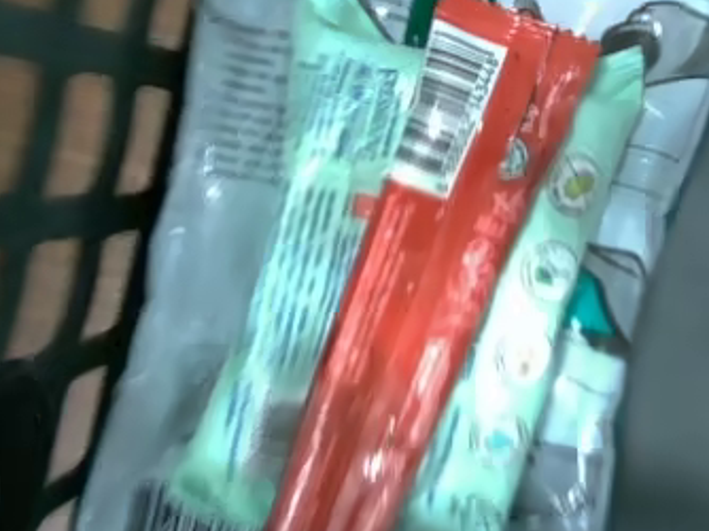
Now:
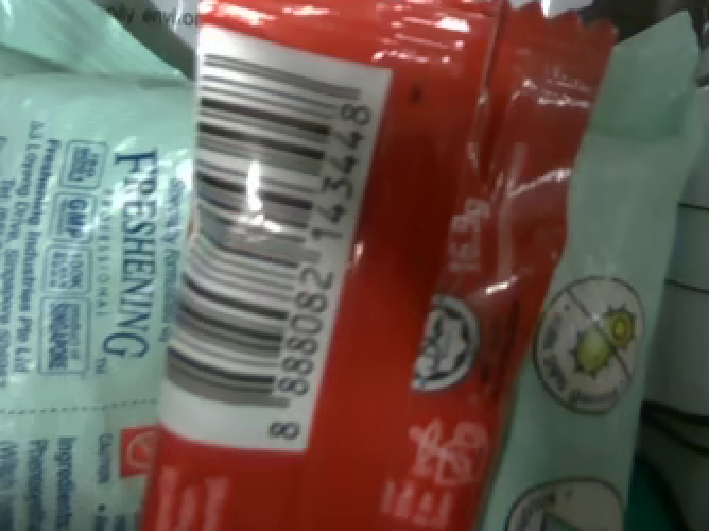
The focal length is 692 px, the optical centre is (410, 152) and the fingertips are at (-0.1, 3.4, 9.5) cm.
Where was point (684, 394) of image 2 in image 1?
[616, 238]
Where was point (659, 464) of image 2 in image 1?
[595, 271]
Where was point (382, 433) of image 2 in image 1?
[482, 192]
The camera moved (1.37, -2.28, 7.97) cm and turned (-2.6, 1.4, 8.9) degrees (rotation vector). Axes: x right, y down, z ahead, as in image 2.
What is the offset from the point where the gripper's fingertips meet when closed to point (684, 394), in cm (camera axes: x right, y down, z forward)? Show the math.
In image 1: (616, 238)
Lens distortion: small
Without the rotation = (616, 238) rotated by (2.6, -1.4, -8.9) degrees = (605, 175)
Disparity in y = 175 − 394 = -219 px
Pixels from centre = 175 − 152 = 23 px
Depth = (focal length × move down − pixels from centre × move ahead) ÷ disparity = (692 × (-2.28) − 23 × 7.97) ÷ (-219) = (-1577.76 − 183.31) ÷ (-219) = -1761.07 ÷ (-219) = 8.0 cm
Right of the camera = (x − centre x) × depth ÷ focal length = (684 − 410) × 8.0 ÷ 692 = 3.2 cm
Down from the camera = (y − centre y) × depth ÷ focal length = (394 − 152) × 8.0 ÷ 692 = 2.8 cm
Offset = (right, down, depth) − fingertips = (3.2, 2.8, 8.0) − (-0.1, 3.4, 9.5) = (3.3, -0.6, -1.5) cm
Between the fingers? maybe
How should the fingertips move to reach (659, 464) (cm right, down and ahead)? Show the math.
In image 1: (595, 271)
Lens distortion: small
Without the rotation = (595, 271) rotated by (2.6, -1.4, -8.9) degrees = (590, 210)
Disparity in y = 210 − 464 = -254 px
Pixels from centre = 210 − 152 = 58 px
Depth = (focal length × move down − pixels from centre × move ahead) ÷ disparity = (692 × (-2.28) − 58 × 7.97) ÷ (-254) = (-1577.76 − 462.26) ÷ (-254) = -2040.02 ÷ (-254) = 8.0 cm
Right of the camera = (x − centre x) × depth ÷ focal length = (659 − 410) × 8.0 ÷ 692 = 2.9 cm
Down from the camera = (y − centre y) × depth ÷ focal length = (464 − 152) × 8.0 ÷ 692 = 3.6 cm
Offset = (right, down, depth) − fingertips = (2.9, 3.6, 8.0) − (-0.1, 3.4, 9.5) = (3.0, 0.2, -1.5) cm
Between the fingers? maybe
